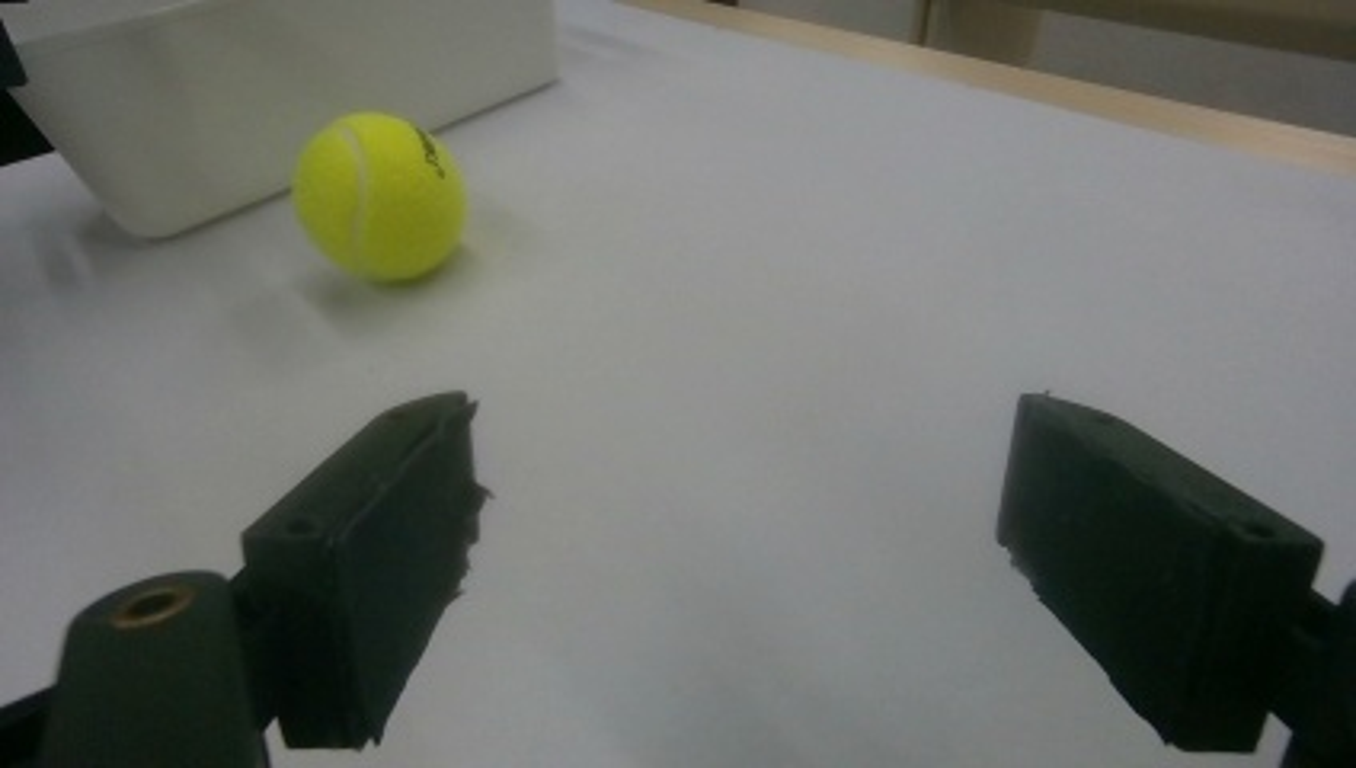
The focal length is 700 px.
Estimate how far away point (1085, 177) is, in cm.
32.6
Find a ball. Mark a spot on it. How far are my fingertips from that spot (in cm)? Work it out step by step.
Where the fingertips would meet: pixel (731, 424), depth ≈ 11.2 cm
Ball: pixel (382, 196), depth ≈ 26.2 cm
Ahead = object depth - fingertip depth = 26.2 - 11.2 = 15.0 cm
Right of the fingertips ≈ -12.0 cm
Down from the fingertips ≈ -7.7 cm
Straight-line distance = √(ahead² + right² + down²) = √(15.0² + (-12.0)² + (-7.7)²) = 20.7 cm
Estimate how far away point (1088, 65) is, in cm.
206.0
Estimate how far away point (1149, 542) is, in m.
0.071
